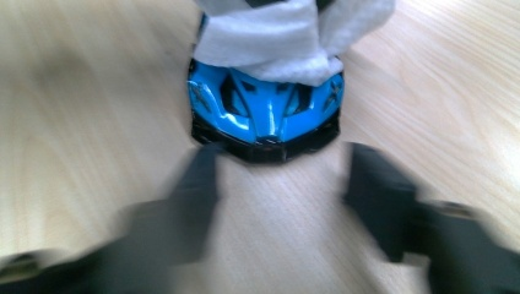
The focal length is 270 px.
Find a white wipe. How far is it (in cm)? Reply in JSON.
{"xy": [280, 43], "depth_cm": 9.8}
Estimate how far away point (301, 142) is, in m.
0.11
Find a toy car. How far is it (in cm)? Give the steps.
Pixel: (271, 119)
Edges: (192, 107), (337, 122)
Apparent size = √((337 - 192)² + (122 - 107)²) = 146 px
Real size ≈ 6.3 cm
Distance = focal length × real size / apparent size = 270 × 6.3 / 146 = 11.7 cm
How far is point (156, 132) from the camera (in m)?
0.13
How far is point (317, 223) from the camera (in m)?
0.10
